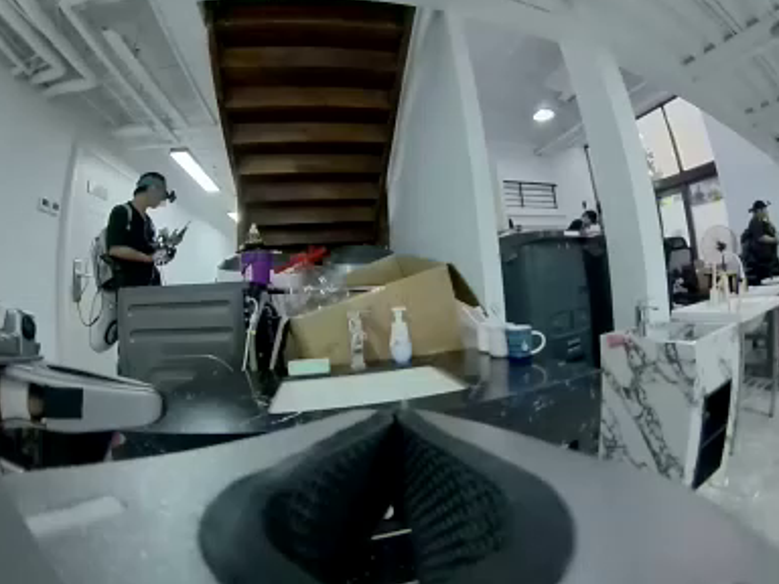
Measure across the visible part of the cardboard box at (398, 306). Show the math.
Actual size ≈ 63.1 cm
Opposite edges: (292, 323), (474, 295)
Size in the image = √((474 − 292)² + (323 − 295)²) = 184 px
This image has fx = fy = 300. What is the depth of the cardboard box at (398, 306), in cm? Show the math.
Depth = focal length × actual size ÷ size in the image = 300 × 63.1 ÷ 184 = 102.9 cm
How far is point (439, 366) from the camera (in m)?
0.85
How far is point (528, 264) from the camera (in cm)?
147.2
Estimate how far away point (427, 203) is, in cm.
202.2
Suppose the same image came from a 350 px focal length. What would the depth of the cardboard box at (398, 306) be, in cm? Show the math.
Depth = focal length × actual size ÷ size in the image = 350 × 63.1 ÷ 184 = 120.0 cm
